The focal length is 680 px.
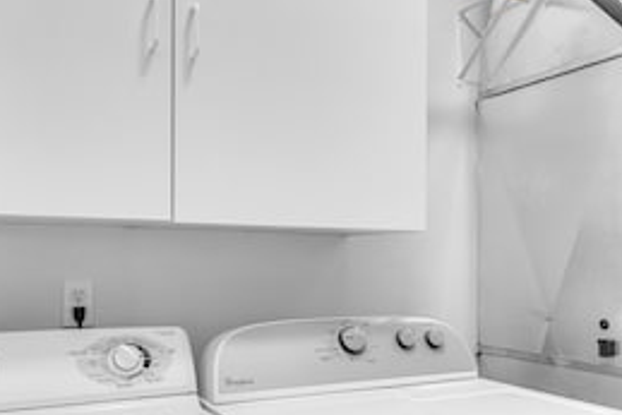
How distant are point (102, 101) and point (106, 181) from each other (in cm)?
16

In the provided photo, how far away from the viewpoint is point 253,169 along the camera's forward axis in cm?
159

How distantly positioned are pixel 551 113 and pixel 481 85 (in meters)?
0.38

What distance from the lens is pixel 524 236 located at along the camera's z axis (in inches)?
83.5

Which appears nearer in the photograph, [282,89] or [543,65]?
[282,89]

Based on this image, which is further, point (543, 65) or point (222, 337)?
point (543, 65)

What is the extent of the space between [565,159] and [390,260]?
2.06ft

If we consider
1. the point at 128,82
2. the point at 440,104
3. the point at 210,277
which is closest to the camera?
the point at 128,82

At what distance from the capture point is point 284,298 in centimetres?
203

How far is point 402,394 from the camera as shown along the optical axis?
172 centimetres

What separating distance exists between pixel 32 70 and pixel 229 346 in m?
0.73

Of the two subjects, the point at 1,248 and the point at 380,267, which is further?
the point at 380,267

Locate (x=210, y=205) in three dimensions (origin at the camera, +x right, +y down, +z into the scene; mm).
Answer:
(-218, 0, 1546)

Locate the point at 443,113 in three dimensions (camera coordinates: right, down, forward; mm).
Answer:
(462, -316, 2342)

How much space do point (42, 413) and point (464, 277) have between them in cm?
142

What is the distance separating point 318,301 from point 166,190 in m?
0.73

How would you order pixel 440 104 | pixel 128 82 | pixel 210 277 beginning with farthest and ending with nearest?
pixel 440 104 > pixel 210 277 > pixel 128 82

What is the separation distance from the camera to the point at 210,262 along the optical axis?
1.94 m

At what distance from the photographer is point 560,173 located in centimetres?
199

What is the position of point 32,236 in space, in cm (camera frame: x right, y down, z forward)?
(-68, 8, 176)

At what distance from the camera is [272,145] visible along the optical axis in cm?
162

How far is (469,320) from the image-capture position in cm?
232

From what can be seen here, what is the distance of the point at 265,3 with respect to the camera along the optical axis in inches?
64.2
